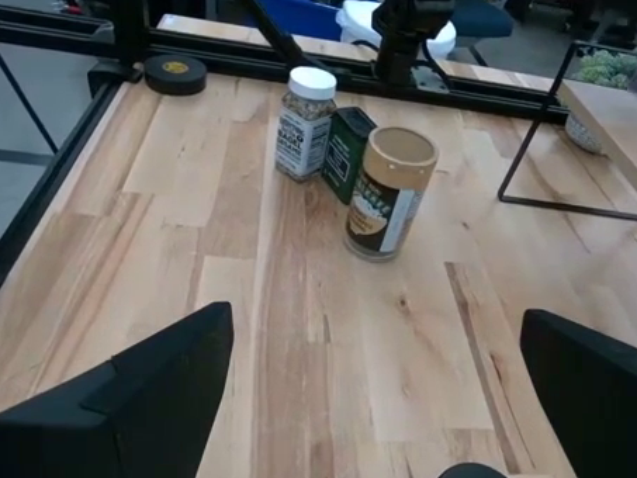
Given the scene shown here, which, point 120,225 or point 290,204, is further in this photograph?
point 290,204

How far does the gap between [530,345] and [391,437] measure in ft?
0.764

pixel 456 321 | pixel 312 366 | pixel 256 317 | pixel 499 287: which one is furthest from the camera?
pixel 499 287

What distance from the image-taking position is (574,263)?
0.469 m

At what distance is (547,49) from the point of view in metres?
3.764

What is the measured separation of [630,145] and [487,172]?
219 mm

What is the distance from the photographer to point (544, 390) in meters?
0.094

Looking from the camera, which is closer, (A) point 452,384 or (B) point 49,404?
(B) point 49,404

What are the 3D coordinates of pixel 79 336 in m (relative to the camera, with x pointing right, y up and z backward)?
(-0.168, -0.069, -0.324)

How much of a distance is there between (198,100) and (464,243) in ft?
1.213

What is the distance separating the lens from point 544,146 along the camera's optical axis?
64.8cm

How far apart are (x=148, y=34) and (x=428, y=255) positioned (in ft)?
1.569

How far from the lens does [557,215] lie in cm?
52.9

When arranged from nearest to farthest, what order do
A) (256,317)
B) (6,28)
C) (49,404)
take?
(49,404), (256,317), (6,28)

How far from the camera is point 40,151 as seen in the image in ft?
5.853

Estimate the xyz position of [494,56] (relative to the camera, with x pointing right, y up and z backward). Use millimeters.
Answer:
(1337, 1383, -3419)

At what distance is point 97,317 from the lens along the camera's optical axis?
337 millimetres

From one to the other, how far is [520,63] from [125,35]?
3497mm

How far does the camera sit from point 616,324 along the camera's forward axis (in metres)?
0.416

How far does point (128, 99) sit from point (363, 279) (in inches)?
14.52

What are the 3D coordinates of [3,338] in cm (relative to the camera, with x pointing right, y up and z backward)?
(-21.4, -6.8, -31.5)

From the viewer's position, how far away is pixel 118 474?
62mm

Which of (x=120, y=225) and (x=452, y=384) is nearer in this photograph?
(x=452, y=384)
